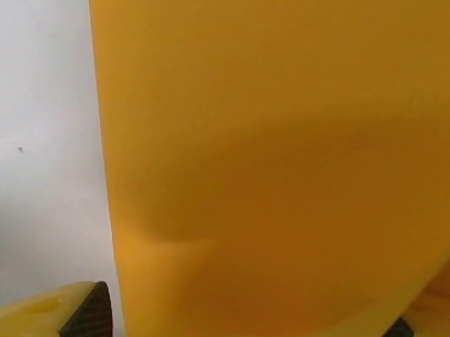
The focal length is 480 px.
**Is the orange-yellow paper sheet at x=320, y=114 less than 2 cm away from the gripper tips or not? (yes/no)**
No.

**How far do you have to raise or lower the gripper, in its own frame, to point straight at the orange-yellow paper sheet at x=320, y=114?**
Up by 3.8 cm.

